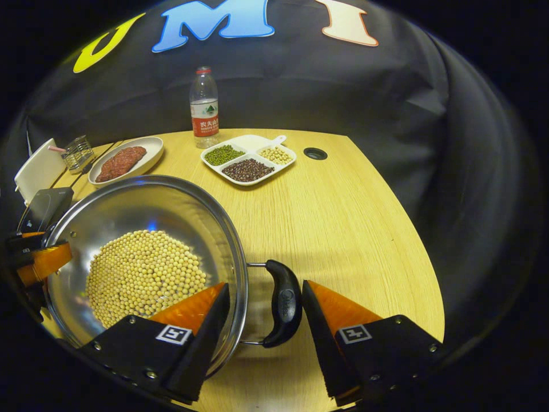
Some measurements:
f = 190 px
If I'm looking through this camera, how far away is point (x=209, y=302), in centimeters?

10.2 centimeters

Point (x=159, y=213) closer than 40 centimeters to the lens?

yes

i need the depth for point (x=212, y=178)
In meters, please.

0.315 meters

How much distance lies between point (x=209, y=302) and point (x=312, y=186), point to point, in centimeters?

26.2 centimeters

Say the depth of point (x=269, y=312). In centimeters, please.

16.1 centimeters

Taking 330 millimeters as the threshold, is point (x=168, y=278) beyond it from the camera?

no

